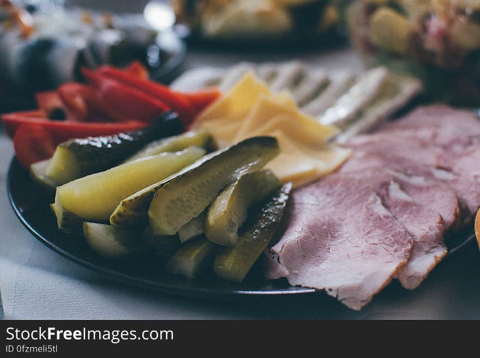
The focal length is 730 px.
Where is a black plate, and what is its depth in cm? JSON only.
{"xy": [144, 269], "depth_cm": 38.5}
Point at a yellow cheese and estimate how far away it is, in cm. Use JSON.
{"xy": [278, 124], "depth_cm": 49.2}
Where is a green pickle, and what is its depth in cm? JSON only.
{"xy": [114, 187], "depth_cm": 40.1}
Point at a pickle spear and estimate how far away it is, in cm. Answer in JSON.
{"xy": [195, 186], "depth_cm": 39.3}
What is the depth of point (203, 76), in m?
0.623
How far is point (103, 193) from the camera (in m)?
0.398
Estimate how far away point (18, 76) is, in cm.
60.1
